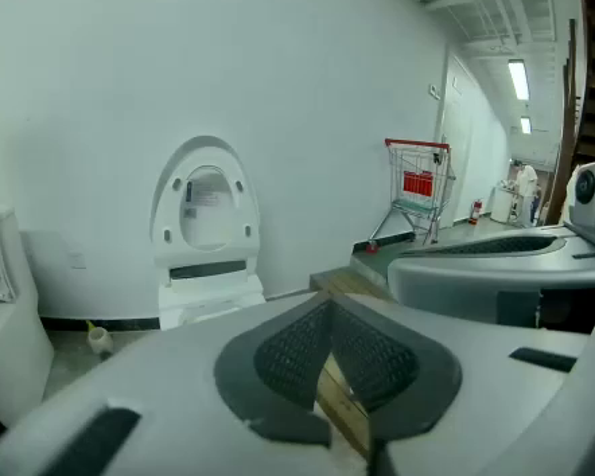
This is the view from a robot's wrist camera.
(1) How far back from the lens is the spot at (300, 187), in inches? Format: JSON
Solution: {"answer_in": 42.8}
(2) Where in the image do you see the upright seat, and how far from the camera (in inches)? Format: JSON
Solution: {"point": [206, 209], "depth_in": 32.5}
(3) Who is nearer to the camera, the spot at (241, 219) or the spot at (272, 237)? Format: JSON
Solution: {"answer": "spot at (241, 219)"}
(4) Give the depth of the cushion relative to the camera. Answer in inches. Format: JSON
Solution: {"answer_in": null}
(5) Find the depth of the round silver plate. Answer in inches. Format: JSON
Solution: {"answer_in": null}
